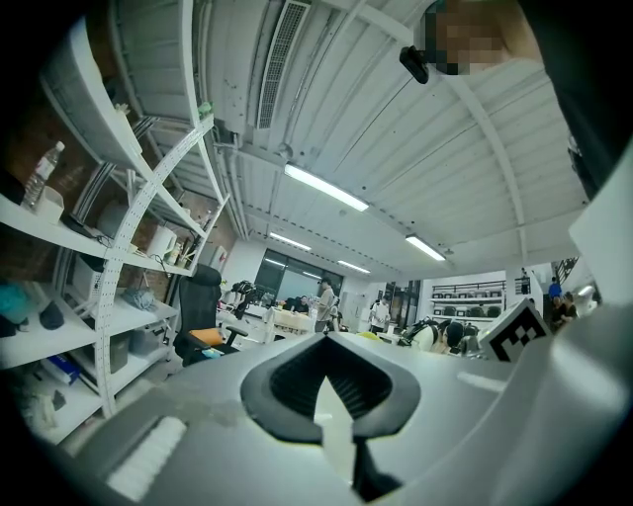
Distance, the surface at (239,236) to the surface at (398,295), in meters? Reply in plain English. The real-world distance between the surface at (239,236) and the surface at (398,295) is approximately 5.53 m.
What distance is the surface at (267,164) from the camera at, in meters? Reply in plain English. Looking through the camera, the surface at (267,164) is about 1.78 m away.
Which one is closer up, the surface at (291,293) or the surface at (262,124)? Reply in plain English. When the surface at (291,293) and the surface at (262,124) are compared by distance to the camera, the closer is the surface at (262,124).
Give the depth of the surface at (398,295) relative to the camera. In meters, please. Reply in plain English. From the lens, the surface at (398,295) is about 4.65 m away.
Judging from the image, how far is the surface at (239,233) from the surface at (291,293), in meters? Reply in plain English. The straight-line distance between the surface at (239,233) and the surface at (291,293) is 2.41 m.
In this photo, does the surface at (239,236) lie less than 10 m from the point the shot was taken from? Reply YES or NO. YES
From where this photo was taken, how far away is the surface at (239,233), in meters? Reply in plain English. The camera sees the surface at (239,233) at a depth of 4.17 m.
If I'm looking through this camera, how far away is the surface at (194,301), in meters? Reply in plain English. Looking through the camera, the surface at (194,301) is about 1.01 m away.
